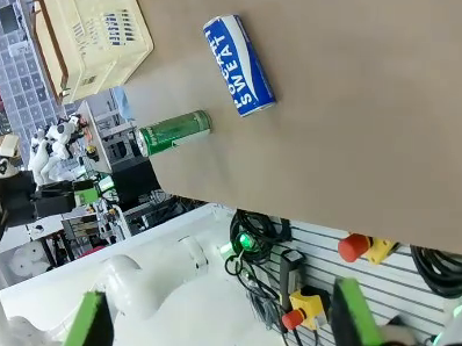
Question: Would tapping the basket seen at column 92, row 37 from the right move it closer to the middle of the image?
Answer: no

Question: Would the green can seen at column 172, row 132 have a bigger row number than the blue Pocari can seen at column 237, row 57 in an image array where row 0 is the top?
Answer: yes

